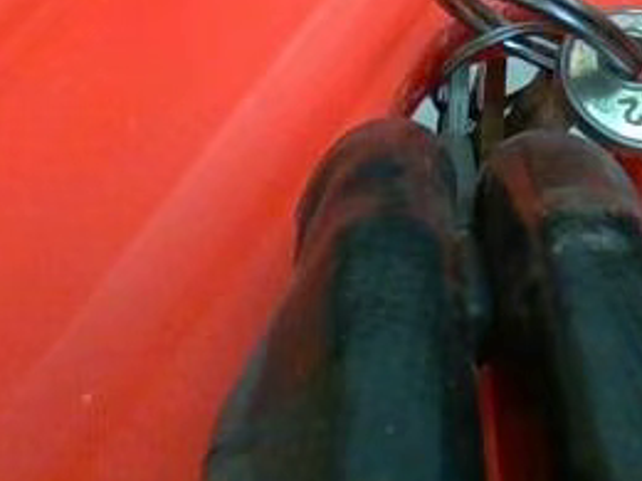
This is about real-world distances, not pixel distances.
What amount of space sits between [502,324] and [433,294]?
15 millimetres

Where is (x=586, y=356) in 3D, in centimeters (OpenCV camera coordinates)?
(1.7, 0.7, 6.3)

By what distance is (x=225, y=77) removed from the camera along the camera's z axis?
13.2cm

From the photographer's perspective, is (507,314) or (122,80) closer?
(507,314)

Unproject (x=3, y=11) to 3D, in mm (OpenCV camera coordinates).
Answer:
(-46, -33, 147)

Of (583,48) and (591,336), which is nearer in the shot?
(591,336)

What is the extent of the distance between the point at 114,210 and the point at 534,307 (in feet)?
0.21

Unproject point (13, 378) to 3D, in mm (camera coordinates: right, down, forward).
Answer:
(-34, 15, 113)

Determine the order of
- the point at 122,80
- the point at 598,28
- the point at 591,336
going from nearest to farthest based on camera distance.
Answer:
the point at 591,336
the point at 598,28
the point at 122,80

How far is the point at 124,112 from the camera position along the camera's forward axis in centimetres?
13.0

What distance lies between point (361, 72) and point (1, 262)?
4.9 cm

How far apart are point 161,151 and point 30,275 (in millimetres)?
21

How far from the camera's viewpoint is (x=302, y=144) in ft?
0.39

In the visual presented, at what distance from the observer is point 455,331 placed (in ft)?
0.22

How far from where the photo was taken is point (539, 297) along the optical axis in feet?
0.24

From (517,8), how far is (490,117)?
0.046 feet

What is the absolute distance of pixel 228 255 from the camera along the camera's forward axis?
110mm

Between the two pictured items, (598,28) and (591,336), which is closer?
(591,336)

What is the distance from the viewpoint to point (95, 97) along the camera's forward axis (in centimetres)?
13.3

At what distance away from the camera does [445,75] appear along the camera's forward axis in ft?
0.41

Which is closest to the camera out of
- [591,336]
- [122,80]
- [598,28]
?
[591,336]

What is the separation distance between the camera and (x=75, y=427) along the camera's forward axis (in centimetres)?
10.8
